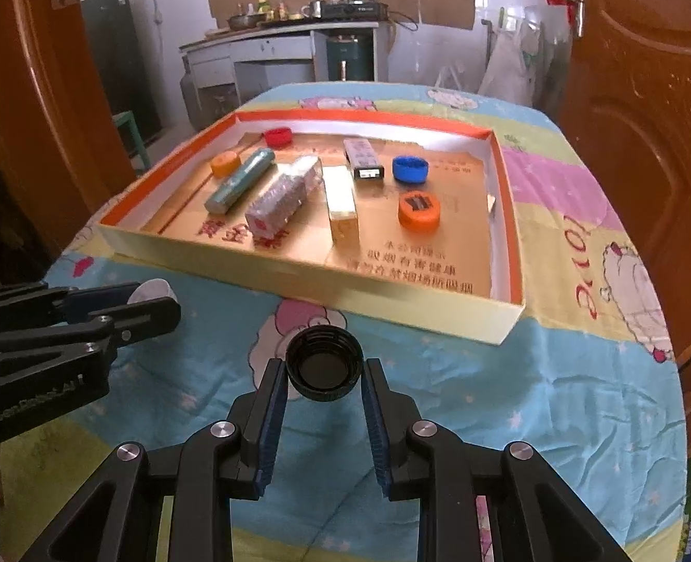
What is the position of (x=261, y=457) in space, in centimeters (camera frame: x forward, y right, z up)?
(6.8, -2.0, -4.3)

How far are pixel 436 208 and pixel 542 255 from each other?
0.286ft

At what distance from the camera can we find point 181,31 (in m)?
1.713

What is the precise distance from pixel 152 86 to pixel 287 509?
312.2cm

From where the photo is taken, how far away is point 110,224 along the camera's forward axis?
8.38 inches

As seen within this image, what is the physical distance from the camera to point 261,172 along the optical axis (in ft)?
0.884

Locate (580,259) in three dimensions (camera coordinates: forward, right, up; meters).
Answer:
(0.198, 0.183, 0.017)

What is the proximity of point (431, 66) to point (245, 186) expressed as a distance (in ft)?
6.360

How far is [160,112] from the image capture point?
7.453 ft

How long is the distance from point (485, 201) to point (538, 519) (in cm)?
23.0

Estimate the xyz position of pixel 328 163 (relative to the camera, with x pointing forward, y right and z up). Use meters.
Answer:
(0.282, -0.015, 0.109)

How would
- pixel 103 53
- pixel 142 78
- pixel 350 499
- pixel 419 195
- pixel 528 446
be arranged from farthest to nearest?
pixel 142 78 → pixel 103 53 → pixel 419 195 → pixel 350 499 → pixel 528 446

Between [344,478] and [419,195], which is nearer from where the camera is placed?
[344,478]

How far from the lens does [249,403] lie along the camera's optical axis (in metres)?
0.088

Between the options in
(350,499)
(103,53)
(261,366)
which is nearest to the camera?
(350,499)

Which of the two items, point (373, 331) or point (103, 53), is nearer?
point (373, 331)

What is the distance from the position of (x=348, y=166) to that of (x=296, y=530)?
269 mm

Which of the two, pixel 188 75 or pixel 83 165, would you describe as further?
pixel 188 75

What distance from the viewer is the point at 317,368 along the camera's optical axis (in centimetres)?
12.5

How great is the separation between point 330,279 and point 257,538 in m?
0.127

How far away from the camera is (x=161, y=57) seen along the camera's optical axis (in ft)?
6.186

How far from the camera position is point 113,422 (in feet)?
0.425

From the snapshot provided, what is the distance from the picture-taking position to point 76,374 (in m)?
0.071
